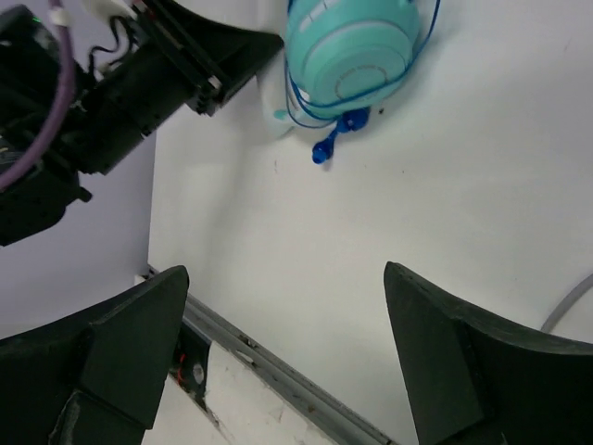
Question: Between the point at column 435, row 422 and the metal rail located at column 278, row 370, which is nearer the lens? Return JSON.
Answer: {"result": "point at column 435, row 422"}

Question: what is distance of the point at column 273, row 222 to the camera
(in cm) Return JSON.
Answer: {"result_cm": 37.7}

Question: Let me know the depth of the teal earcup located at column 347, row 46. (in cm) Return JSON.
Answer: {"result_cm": 21.5}

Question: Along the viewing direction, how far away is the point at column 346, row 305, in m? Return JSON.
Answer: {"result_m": 0.291}

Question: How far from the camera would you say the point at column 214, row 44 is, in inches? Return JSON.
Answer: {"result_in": 12.0}

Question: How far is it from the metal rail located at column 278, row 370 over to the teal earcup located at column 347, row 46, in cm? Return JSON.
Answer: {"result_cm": 29.0}

